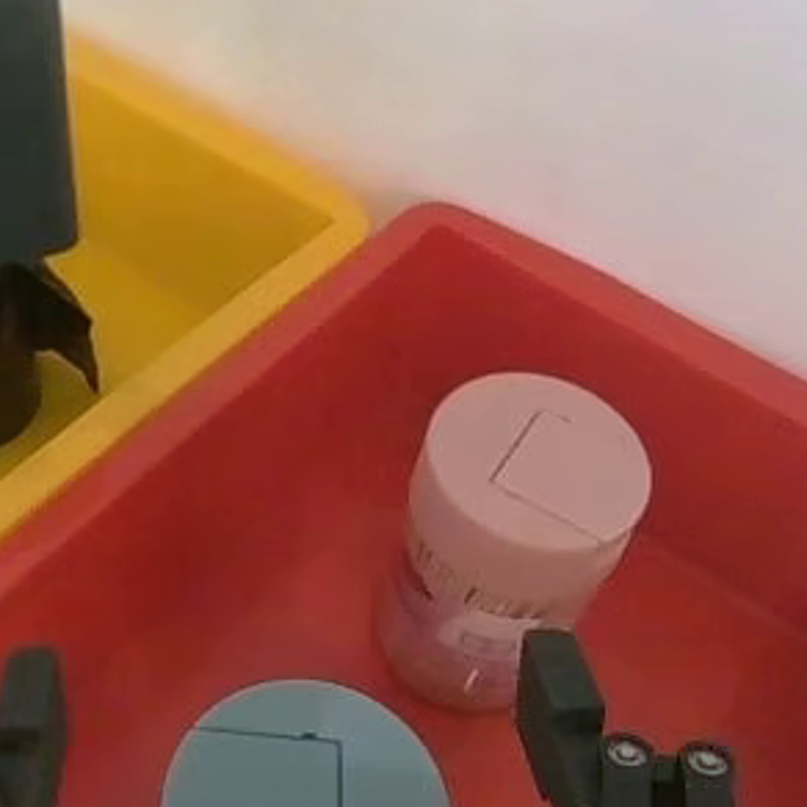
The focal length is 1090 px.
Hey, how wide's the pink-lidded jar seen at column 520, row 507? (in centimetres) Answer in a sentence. The pink-lidded jar seen at column 520, row 507 measures 4.6 centimeters across.
